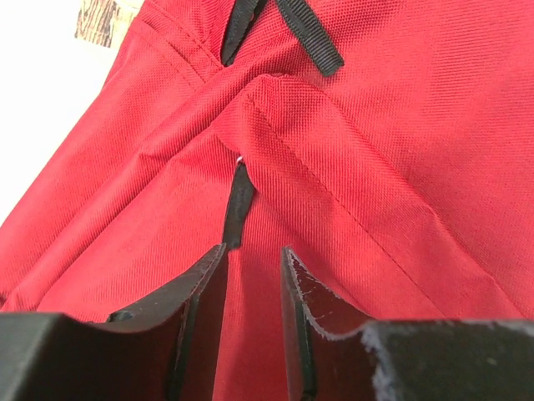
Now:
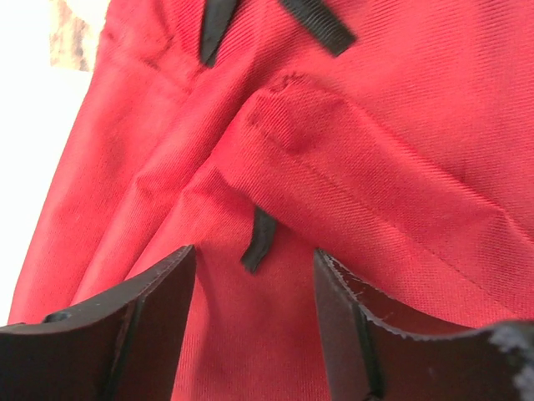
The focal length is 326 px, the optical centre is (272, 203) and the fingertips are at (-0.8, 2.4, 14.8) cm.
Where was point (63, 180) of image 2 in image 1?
[81, 133]
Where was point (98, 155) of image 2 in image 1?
[117, 119]
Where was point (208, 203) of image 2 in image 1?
[192, 172]
